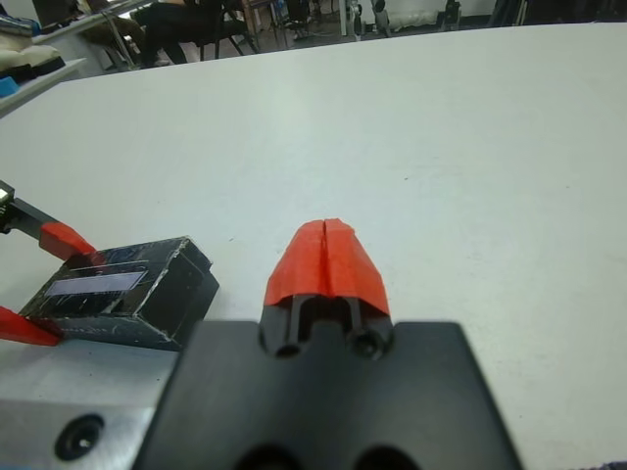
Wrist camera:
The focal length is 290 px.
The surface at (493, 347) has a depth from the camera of 14.4 cm.
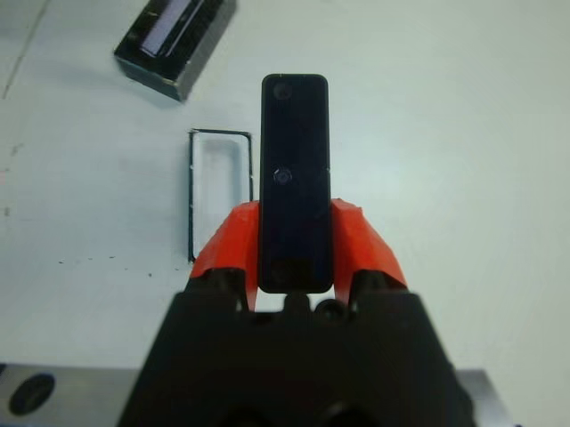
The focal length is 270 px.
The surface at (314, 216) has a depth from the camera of 10.5 cm.
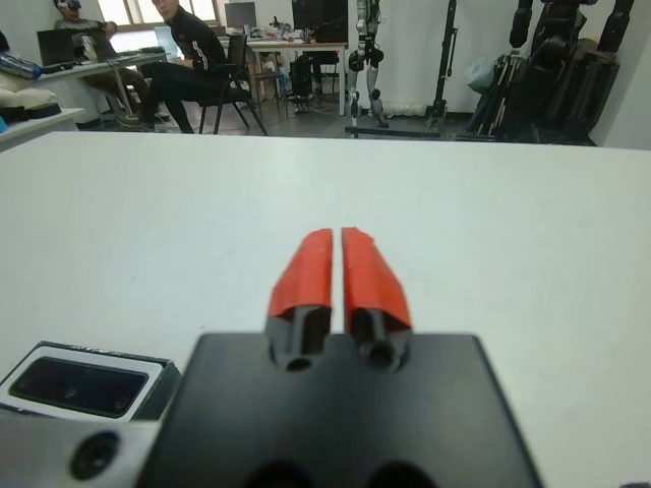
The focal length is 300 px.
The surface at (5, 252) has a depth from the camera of 32.7 cm.
